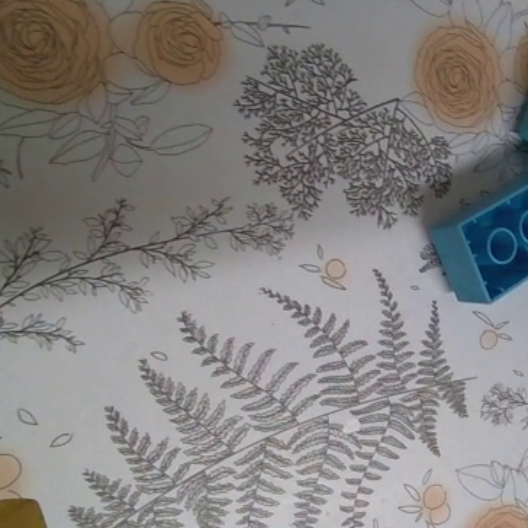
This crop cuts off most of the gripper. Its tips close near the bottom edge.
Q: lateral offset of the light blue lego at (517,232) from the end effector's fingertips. For the light blue lego at (517,232): 7.1 cm right.
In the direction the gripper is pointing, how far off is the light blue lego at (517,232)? 12.9 cm more.
